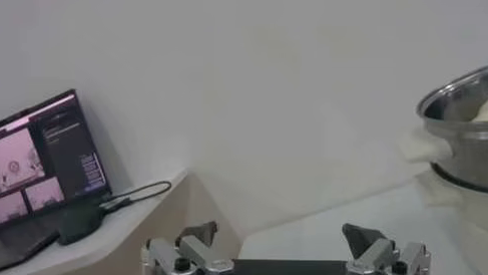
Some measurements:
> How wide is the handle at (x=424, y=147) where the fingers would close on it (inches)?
Approx. 2.2 in
